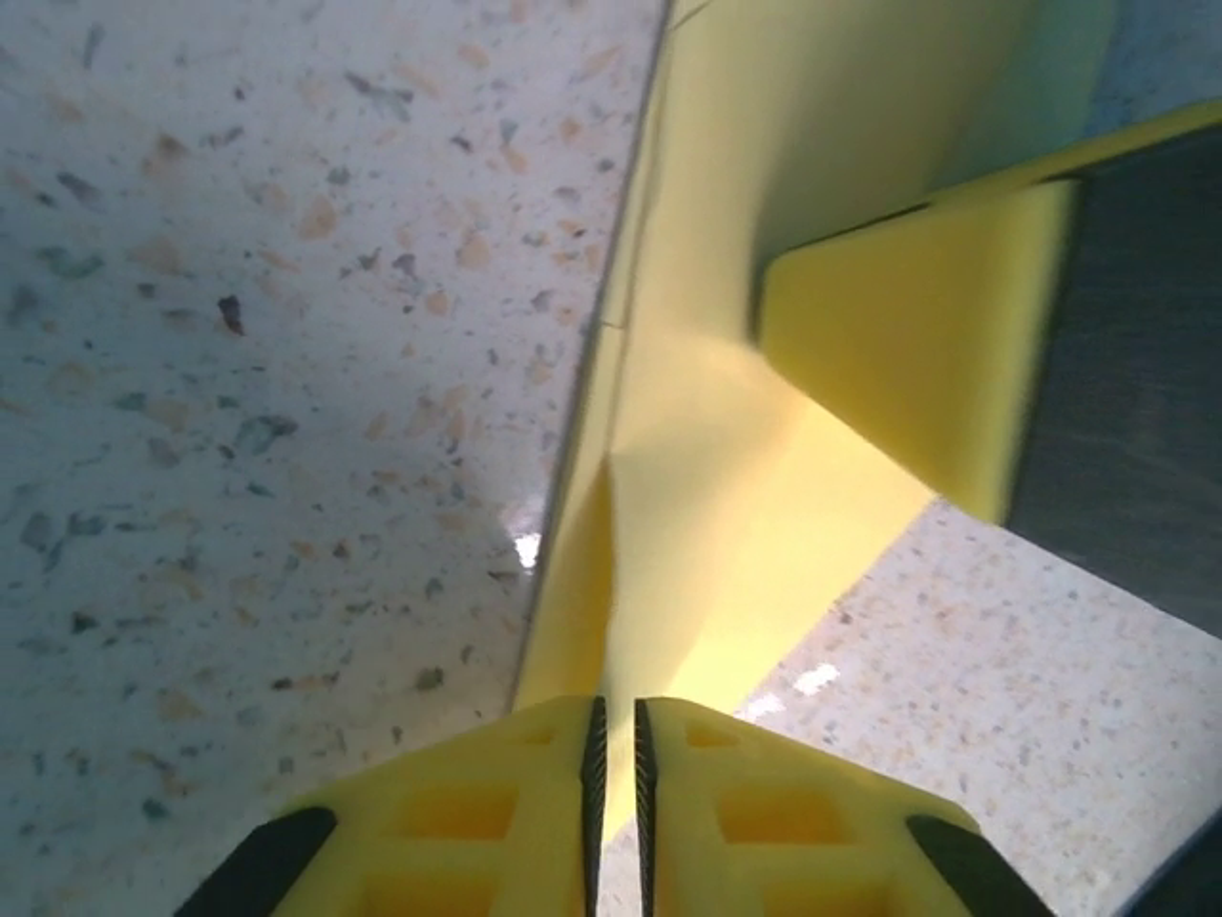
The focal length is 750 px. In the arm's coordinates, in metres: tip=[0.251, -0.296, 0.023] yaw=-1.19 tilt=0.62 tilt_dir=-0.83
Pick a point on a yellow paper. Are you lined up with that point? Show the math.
Yellow paper: at (722, 507)
Where the gripper would land if it went straight down: (574, 687)
Offset right in the image: about 0.026 m
Offset up in the image: about 0.021 m
Image right, in the arm's axes = (cos(yaw), sin(yaw)) = (cos(-1.19), sin(-1.19)) = (0.372, -0.928)
Image up, in the arm's axes = (-sin(yaw), cos(yaw)) = (0.928, 0.372)
Move = offset right * image right + offset up * image up = 0.026 * (0.372, -0.928) + 0.021 * (0.928, 0.372) = (0.029, -0.016) m
New position = tip + move = (0.251, -0.296) + (0.029, -0.016) = (0.280, -0.312) m
Length of the move = sqrt(0.029^2 + (-0.016)^2) = 0.033 m
Lined up (within 0.02 m)? 0.033 >= 0.02, so no
